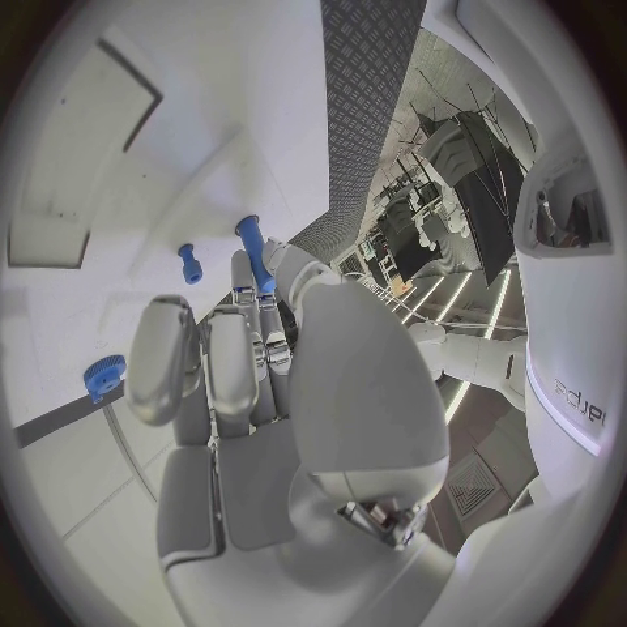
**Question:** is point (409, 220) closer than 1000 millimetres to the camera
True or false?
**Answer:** False

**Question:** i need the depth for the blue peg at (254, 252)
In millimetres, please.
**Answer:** Its depth is about 123 millimetres.

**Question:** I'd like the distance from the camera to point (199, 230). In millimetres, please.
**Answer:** Looks like 101 millimetres.

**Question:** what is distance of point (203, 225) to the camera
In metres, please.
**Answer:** Estimated at 0.100 metres.

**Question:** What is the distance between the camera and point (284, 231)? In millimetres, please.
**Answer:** The depth is 189 millimetres.

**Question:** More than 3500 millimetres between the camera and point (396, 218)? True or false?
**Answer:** False

